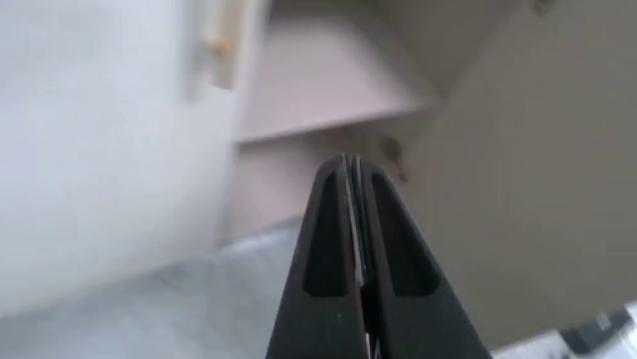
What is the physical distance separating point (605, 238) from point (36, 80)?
2.180 feet

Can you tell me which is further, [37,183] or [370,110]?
[370,110]

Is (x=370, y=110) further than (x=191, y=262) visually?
No

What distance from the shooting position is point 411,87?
0.673m

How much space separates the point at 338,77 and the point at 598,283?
0.485m

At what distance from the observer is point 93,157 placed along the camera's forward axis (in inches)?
15.68

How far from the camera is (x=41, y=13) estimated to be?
262 mm

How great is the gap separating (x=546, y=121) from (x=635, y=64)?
0.391 ft

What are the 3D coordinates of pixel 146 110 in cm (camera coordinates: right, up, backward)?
(-15.8, 6.3, -38.0)

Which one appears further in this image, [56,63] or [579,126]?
[579,126]

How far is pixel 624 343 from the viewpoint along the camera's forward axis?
1.044 meters

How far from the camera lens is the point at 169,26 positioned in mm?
316

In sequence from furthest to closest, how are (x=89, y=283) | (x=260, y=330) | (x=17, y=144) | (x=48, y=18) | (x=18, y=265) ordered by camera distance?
(x=260, y=330)
(x=89, y=283)
(x=18, y=265)
(x=17, y=144)
(x=48, y=18)

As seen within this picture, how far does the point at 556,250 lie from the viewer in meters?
0.616

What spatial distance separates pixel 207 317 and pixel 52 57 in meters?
0.594

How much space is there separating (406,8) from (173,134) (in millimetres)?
476

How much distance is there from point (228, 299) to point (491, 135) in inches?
22.05

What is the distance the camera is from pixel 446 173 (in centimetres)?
71.8

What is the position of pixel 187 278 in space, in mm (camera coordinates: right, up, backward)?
(-256, -192, -801)

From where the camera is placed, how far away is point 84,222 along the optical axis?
48.0 centimetres

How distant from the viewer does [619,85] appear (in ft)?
1.561

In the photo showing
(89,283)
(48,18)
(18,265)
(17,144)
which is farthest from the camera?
(89,283)

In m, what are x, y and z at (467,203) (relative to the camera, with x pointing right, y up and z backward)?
(0.254, -0.040, -0.708)
